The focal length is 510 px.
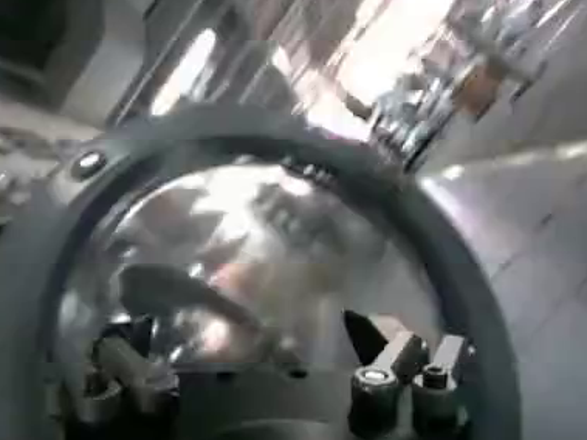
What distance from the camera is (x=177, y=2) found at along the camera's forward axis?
6.047 m

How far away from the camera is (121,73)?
5.604 meters

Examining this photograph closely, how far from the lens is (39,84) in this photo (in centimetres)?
501.0

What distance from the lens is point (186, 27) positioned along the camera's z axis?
6.430 meters

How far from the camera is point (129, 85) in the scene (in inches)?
236.09

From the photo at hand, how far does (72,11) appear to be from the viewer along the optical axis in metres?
4.818

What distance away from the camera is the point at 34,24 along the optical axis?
4501mm

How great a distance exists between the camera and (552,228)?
5.792ft

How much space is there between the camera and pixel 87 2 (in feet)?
15.650
